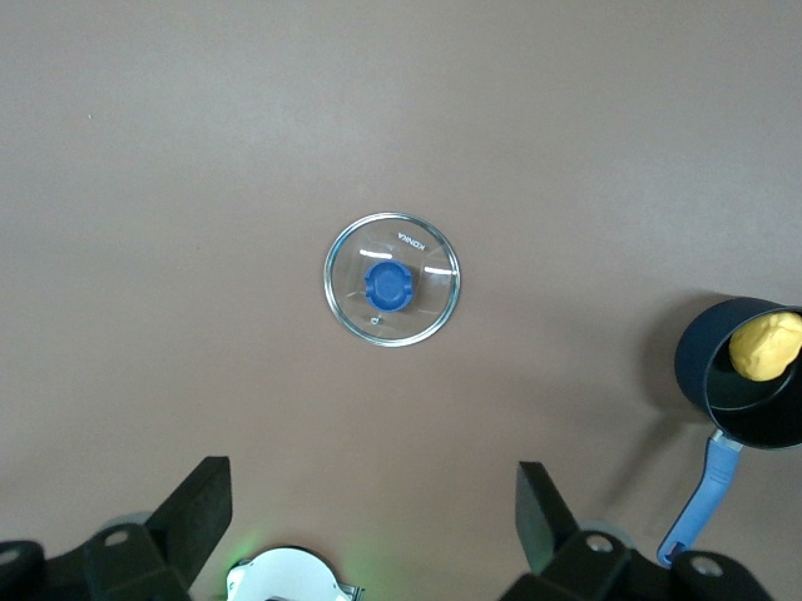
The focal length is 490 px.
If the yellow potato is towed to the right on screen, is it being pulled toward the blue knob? No
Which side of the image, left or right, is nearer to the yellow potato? Right
